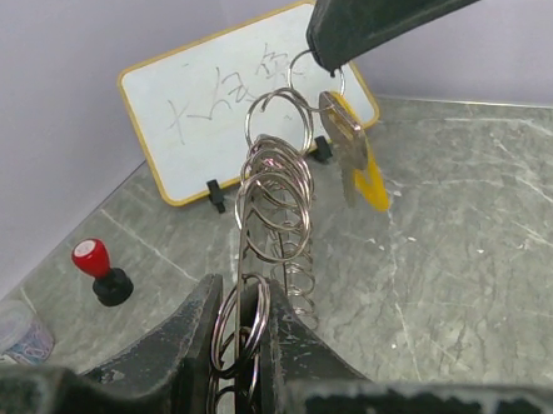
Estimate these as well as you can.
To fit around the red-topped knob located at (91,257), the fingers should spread 4.3 cm.
